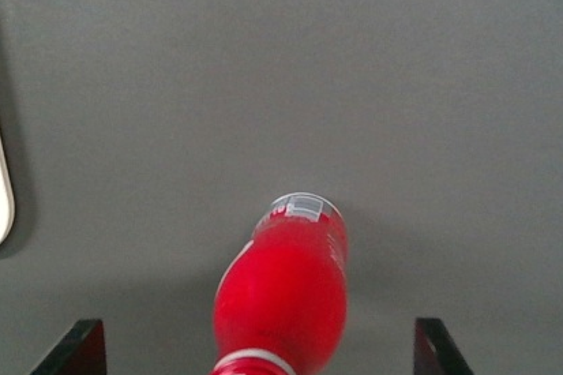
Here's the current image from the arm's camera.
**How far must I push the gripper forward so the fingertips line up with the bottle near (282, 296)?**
2.4 centimetres.

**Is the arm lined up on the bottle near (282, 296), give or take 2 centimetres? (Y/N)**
Y.

